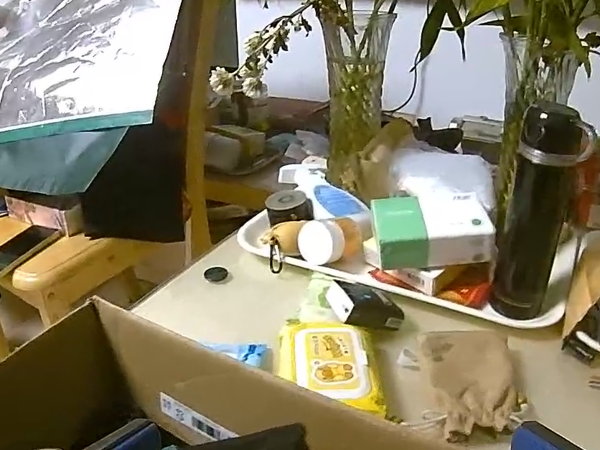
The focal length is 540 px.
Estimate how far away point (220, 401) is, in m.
0.302
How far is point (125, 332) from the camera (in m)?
0.327
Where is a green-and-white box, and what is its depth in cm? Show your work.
Position in the image: (427, 232)
Edge pixels: (374, 234), (494, 230)
Size in the image = sqrt((494 - 374)^2 + (234 - 230)^2) = 120 px
Physical size: about 13.5 cm
Depth = focal length * physical size / size in the image = 540 * 13.5 / 120 = 60.8 cm
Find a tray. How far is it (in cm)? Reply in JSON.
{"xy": [555, 313], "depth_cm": 58.5}
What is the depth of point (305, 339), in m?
0.510
